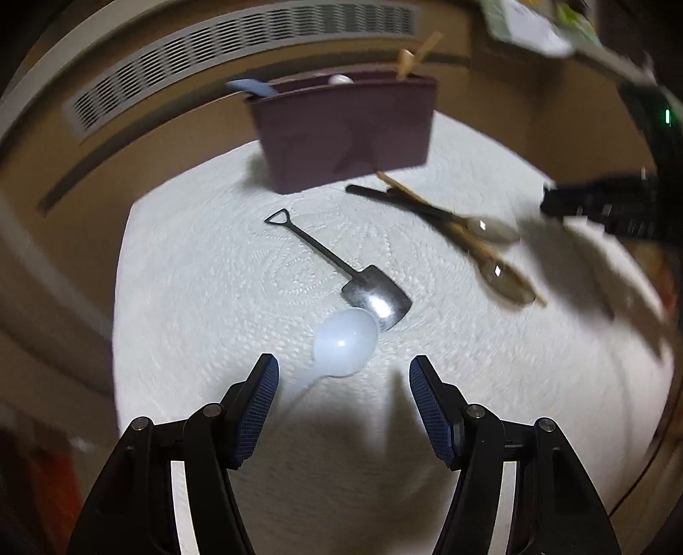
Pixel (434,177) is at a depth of 24.9 centimetres.
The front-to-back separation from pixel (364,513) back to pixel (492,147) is 20.3 centimetres.
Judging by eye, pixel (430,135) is 23.6 centimetres from the camera.
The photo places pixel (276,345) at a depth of 15.4 centimetres.
